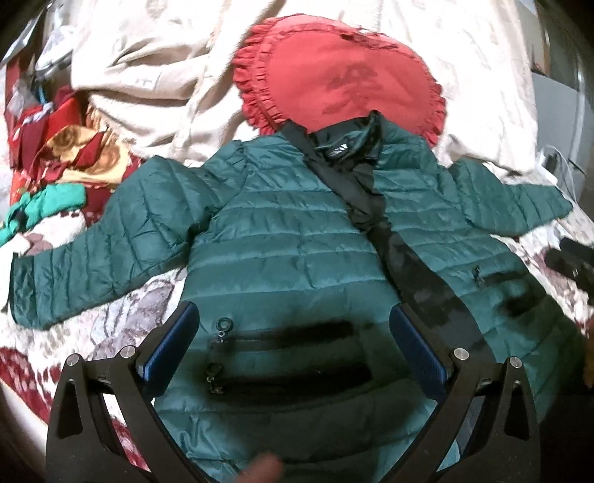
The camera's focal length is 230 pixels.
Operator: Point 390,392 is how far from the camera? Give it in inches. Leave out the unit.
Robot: 4.7
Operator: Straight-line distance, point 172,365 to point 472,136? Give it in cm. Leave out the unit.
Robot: 67.0
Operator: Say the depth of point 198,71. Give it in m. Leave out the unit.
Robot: 0.357
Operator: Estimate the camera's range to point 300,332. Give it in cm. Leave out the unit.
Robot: 16.5
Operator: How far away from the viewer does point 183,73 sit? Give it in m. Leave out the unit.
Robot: 0.354
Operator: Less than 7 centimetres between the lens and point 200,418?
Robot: no
